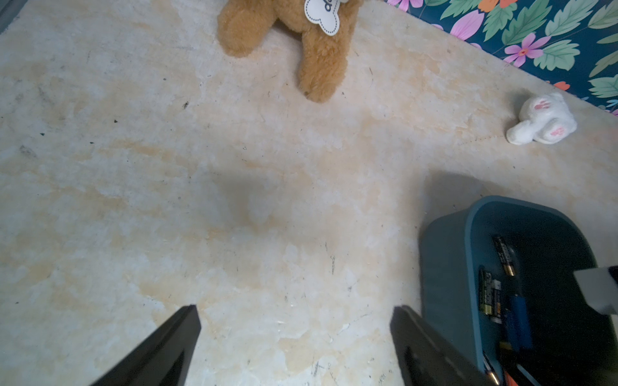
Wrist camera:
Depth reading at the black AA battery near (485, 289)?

0.244m

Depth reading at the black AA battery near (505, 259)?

0.261m

